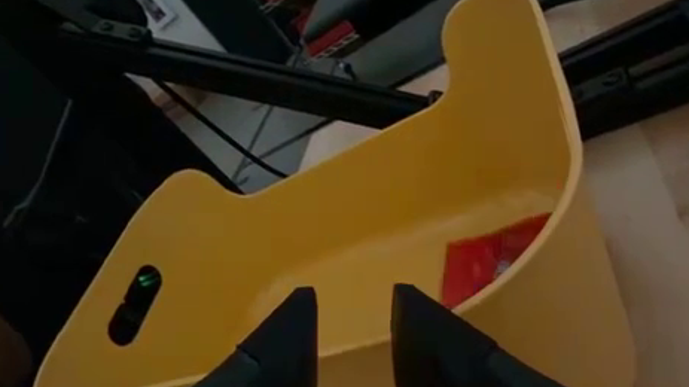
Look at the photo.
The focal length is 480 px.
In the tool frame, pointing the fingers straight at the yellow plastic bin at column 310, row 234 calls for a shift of 0.2 centimeters to the left and 7.6 centimeters down.
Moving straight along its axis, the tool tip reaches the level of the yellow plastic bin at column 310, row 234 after 22.6 centimeters.
